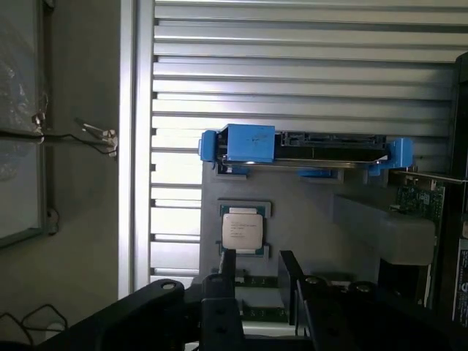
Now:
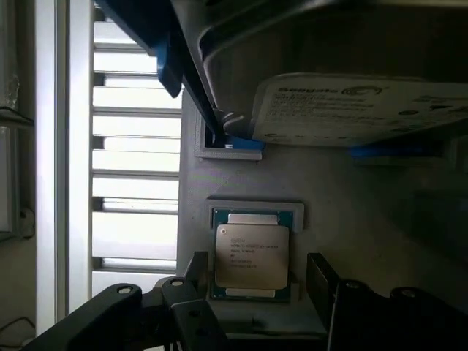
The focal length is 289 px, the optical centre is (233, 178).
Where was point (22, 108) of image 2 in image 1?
[49, 121]
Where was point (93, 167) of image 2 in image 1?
[152, 181]
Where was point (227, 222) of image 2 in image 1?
[228, 212]
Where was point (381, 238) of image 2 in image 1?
[315, 221]
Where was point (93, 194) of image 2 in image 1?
[151, 197]
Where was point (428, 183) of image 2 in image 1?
[341, 191]
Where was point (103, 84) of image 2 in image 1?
[157, 134]
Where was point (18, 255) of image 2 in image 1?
[44, 249]
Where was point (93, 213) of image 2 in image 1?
[151, 208]
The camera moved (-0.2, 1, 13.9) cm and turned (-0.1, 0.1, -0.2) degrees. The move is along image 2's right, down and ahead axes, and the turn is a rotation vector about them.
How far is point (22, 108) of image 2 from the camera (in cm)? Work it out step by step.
Match in image 1: (49, 121)
Lens distortion: small
Corrected for the turn = (49, 121) rotated by (0.1, -0.1, 0.2) degrees = (48, 120)
Parallax in x = 48 - 22 = 26 px
Pixels from centre = 48 - 233 = -185 px
Depth = (focal length * move right - pixels from centre * move ahead) / parallax = (289 * (-0.2) - (-185) * 13.9) / 26 = (-57.8 - (-2571.5)) / 26 = 2513.7 / 26 = 96.7 cm
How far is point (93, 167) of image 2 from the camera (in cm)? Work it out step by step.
Match in image 1: (152, 181)
Lens distortion: small
Corrected for the turn = (152, 181) rotated by (0.1, -0.1, 0.2) degrees = (151, 180)
Parallax in x = 151 - 93 = 58 px
Pixels from centre = 151 - 233 = -82 px
Depth = (focal length * move right - pixels from centre * move ahead) / parallax = (289 * (-0.2) - (-82) * 13.9) / 58 = (-57.8 - (-1139.8)) / 58 = 1082 / 58 = 18.7 cm
